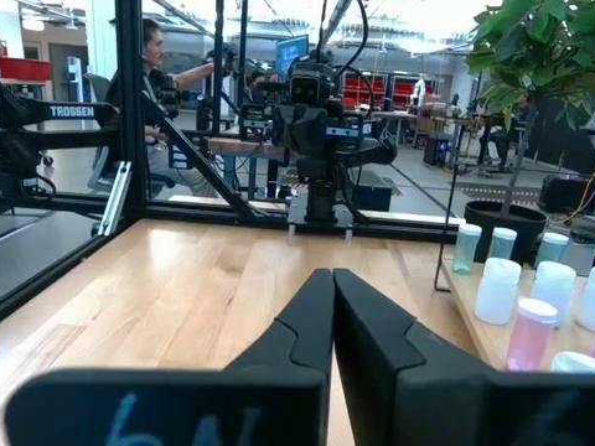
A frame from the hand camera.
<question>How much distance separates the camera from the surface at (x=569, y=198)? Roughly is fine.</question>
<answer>It's 330cm away.</answer>
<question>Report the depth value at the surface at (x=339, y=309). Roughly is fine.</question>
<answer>9cm.</answer>
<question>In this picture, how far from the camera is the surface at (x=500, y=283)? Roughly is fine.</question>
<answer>39cm.</answer>
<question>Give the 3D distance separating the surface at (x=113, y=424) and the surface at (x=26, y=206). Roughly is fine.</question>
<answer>Roughly 88cm in a straight line.</answer>
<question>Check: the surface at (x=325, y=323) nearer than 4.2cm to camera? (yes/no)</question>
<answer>No</answer>
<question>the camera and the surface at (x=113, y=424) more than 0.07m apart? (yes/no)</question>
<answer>No</answer>
